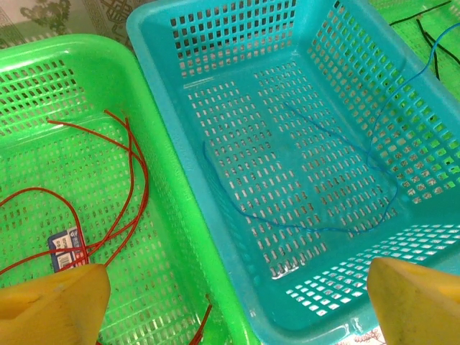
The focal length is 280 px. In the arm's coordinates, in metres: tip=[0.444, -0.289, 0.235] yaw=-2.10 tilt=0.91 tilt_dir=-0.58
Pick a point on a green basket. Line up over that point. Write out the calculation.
Green basket: pixel (43, 50)
Spot straight below the gripper: (225, 292)
Gap right in the image ≈ -0.182 m
Gap up in the image ≈ 0.219 m
Image right, in the arm's axes = (cos(yaw), sin(yaw)) = (cos(-2.10), sin(-2.10)) = (-0.505, -0.863)
Image up, in the arm's axes = (-sin(yaw), cos(yaw)) = (0.863, -0.505)
Move = gap right × image right + gap up × image up = -0.182 × (-0.505, -0.863) + 0.219 × (0.863, -0.505) = (0.281, 0.046) m
Goal = tip + move = (0.444, -0.289) + (0.281, 0.046) = (0.725, -0.243) m
Distance to move = √(0.281² + 0.046²) = 0.285 m
Already lined up (within 0.02 m)? 0.285 ≥ 0.02, so no
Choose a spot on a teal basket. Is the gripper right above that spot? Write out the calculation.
Teal basket: pixel (167, 118)
Spot straight below the gripper: (225, 292)
Gap right in the image ≈ -0.052 m
Gap up in the image ≈ 0.138 m
Image right, in the arm's axes = (cos(yaw), sin(yaw)) = (cos(-2.10), sin(-2.10)) = (-0.505, -0.863)
Image up, in the arm's axes = (-sin(yaw), cos(yaw)) = (0.863, -0.505)
Move = gap right × image right + gap up × image up = -0.052 × (-0.505, -0.863) + 0.138 × (0.863, -0.505) = (0.145, -0.025) m
Goal = tip + move = (0.444, -0.289) + (0.145, -0.025) = (0.589, -0.314) m
Distance to move = √(0.145² + (-0.025)²) = 0.147 m
Lined up (within 0.02 m)? 0.147 ≥ 0.02, so no
